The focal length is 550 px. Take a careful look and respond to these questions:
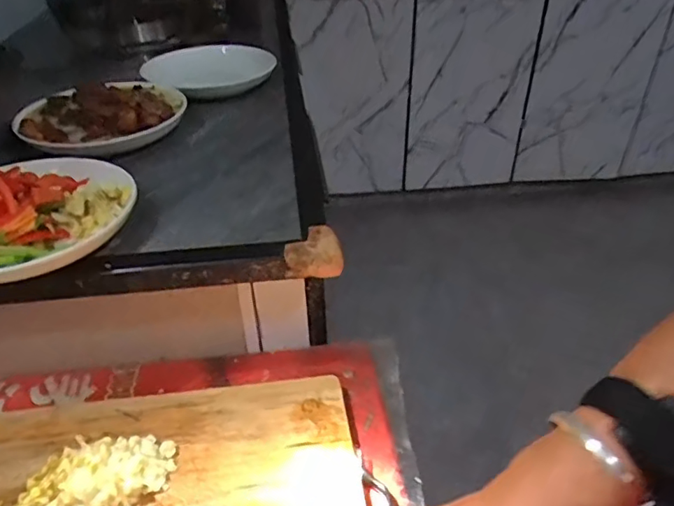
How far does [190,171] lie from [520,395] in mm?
1251

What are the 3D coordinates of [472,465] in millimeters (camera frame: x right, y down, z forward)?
(333, 525, 1347)

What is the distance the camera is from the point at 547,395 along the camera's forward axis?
153.6cm

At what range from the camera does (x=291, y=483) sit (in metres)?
0.437

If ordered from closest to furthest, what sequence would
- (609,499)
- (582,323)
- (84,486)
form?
1. (609,499)
2. (84,486)
3. (582,323)

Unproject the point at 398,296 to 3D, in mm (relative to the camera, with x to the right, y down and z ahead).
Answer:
(193, 138, 1723)

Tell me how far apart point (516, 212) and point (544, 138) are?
18.24 inches

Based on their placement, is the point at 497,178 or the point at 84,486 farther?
the point at 497,178

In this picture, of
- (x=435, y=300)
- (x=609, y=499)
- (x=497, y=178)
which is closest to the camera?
(x=609, y=499)

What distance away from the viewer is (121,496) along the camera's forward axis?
411 mm

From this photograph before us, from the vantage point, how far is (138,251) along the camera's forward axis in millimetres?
486

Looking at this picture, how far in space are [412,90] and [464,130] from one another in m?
0.270

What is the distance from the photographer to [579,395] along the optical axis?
1.534 m

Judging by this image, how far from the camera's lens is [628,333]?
1534 mm

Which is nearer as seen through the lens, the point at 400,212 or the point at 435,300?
the point at 435,300

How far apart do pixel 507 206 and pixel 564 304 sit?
58.1 cm

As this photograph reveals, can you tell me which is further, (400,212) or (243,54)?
(400,212)

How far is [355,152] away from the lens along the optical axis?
2018 millimetres

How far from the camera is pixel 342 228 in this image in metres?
1.938

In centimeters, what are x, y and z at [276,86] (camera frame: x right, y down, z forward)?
(-8.9, -24.5, 80.4)

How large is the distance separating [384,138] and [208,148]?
4.609ft

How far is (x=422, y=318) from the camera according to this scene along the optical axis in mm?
1693

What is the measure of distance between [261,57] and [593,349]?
3.993 feet
